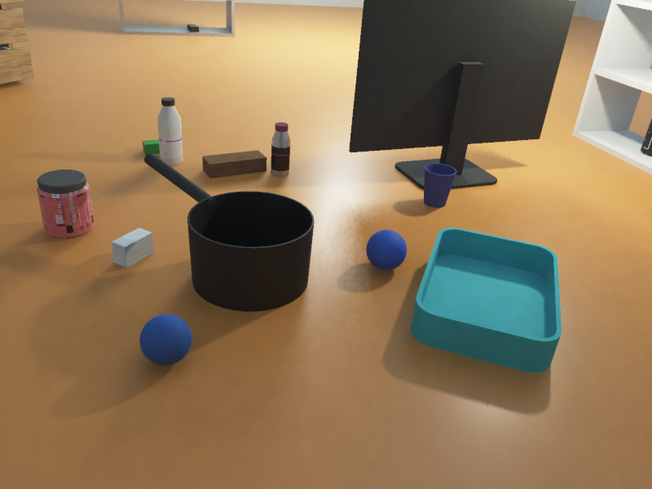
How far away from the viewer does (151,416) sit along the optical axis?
27.06 inches

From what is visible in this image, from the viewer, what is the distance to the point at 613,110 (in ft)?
5.973

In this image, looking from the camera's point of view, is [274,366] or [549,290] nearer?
[274,366]

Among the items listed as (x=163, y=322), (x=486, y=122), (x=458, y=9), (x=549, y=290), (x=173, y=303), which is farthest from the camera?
(x=486, y=122)

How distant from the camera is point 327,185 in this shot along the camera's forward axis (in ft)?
4.380

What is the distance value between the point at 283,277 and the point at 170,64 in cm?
168.0

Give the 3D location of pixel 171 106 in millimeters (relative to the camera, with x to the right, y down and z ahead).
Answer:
(-357, -319, 1324)

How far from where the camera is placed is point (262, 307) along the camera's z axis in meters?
0.885

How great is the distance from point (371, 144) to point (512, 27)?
0.419m

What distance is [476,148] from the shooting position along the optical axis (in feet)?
5.407

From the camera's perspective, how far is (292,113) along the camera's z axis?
1814 mm

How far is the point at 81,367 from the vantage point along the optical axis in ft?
2.464

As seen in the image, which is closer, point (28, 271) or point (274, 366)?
point (274, 366)

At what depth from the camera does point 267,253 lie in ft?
2.747

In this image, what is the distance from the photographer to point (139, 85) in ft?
6.437

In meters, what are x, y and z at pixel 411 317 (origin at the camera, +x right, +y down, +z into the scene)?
(0.136, 0.115, 0.903)

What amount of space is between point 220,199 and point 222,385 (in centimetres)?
35.6

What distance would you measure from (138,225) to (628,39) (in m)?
1.516

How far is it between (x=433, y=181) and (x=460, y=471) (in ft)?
2.334

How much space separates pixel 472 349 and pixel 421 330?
7.6cm

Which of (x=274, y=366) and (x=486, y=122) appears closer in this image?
(x=274, y=366)

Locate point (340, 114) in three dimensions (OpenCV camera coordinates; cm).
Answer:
(4.6, -41.9, 184.5)

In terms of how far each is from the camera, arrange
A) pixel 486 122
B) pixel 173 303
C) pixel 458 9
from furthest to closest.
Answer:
pixel 486 122
pixel 458 9
pixel 173 303
